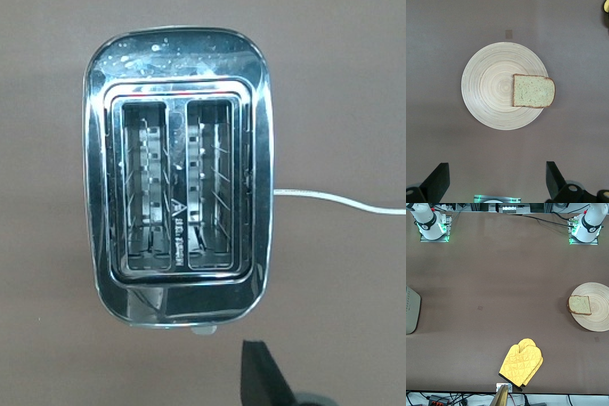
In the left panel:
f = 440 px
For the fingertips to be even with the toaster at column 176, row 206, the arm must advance 204 mm.
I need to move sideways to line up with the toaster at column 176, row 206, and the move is 38 mm to the right.
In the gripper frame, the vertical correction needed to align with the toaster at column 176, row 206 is 22 mm up.
